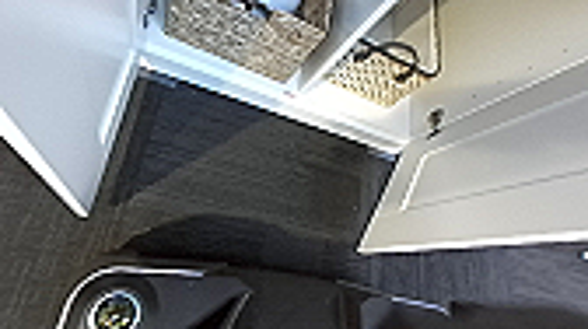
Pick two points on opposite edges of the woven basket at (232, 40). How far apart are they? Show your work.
Actual size ≈ 30.3 cm
Opposite edges: (180, 40), (320, 40)
Apparent size = 320 − 180 = 140 px
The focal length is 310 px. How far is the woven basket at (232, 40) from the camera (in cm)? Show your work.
Depth = focal length × actual size ÷ apparent size = 310 × 30.3 ÷ 140 = 67.1 cm
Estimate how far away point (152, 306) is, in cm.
38.9
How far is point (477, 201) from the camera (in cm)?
56.8
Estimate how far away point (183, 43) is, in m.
0.692
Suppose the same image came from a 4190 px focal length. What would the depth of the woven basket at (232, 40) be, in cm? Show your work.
Depth = focal length × actual size ÷ apparent size = 4190 × 30.3 ÷ 140 = 906.8 cm
